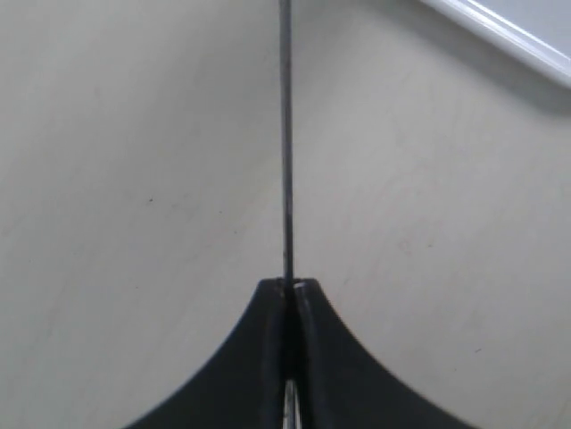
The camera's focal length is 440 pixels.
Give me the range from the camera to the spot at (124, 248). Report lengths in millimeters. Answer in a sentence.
The spot at (124, 248) has a depth from the camera of 289 mm.
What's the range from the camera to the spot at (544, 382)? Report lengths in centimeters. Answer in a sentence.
In this image, the depth of the spot at (544, 382) is roughly 24.8 cm.
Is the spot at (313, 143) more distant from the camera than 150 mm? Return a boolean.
true
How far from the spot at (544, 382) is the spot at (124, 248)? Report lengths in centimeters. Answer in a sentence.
The segment joining the spot at (124, 248) and the spot at (544, 382) has a length of 26.3 cm.
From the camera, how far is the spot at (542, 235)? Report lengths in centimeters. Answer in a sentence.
The depth of the spot at (542, 235) is 25.0 cm.
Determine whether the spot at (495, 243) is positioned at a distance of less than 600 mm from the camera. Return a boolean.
true
